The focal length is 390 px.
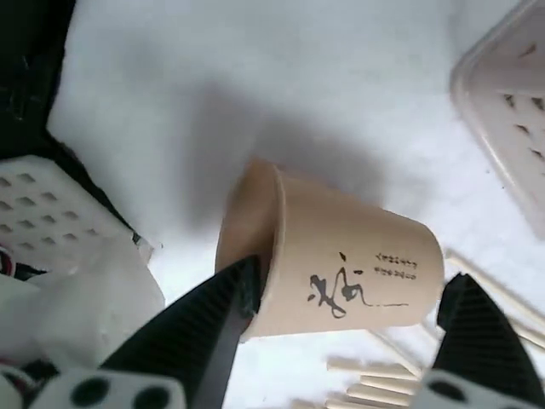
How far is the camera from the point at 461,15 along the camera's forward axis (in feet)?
0.594

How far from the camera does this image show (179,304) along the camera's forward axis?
104mm

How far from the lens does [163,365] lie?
3.31 inches

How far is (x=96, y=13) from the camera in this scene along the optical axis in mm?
152

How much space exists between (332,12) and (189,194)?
0.354 ft

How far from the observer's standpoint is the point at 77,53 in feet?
0.508

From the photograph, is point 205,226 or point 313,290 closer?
point 313,290

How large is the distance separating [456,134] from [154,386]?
0.187m

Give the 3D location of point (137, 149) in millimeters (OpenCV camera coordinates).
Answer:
(-59, -23, 174)

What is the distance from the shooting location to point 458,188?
211 mm

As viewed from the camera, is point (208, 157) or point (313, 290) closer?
point (313, 290)

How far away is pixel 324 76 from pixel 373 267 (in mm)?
98

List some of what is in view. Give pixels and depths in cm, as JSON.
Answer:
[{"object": "tan paper cup", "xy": [340, 260], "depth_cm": 13.4}]

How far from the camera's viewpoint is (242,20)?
17.2cm

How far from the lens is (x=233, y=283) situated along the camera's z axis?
11.7cm

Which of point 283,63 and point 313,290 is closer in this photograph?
point 313,290

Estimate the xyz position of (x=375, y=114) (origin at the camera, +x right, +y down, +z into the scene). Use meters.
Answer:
(0.055, -0.043, 0.198)

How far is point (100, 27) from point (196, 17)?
1.50 inches
